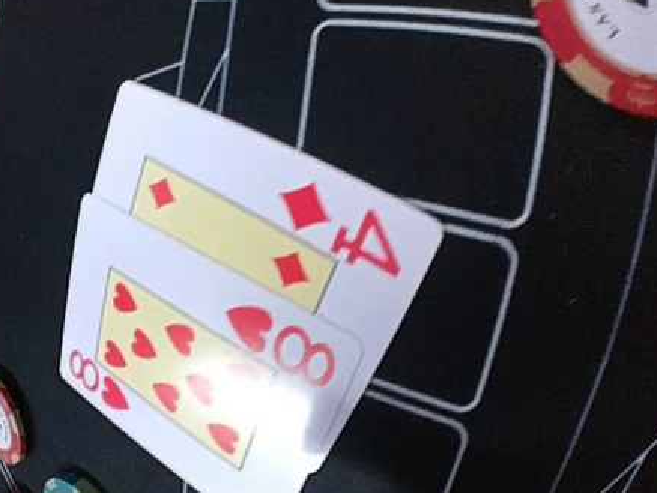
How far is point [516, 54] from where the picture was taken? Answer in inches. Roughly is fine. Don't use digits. three inches
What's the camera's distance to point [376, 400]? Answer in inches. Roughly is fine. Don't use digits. four inches
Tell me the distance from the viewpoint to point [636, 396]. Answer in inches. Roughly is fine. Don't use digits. three inches
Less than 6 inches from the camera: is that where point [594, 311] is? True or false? true
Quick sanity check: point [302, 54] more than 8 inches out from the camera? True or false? false
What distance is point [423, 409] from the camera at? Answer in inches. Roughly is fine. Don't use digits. four inches
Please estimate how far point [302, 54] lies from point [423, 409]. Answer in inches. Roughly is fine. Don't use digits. three inches
